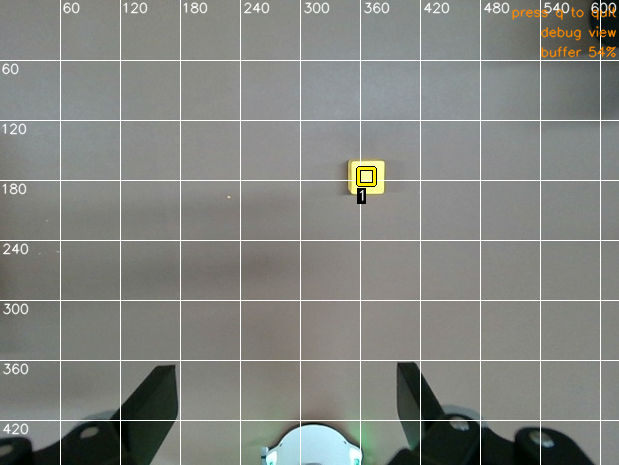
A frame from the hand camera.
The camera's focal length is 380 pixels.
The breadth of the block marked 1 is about 0.06 meters.
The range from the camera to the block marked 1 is 0.56 meters.
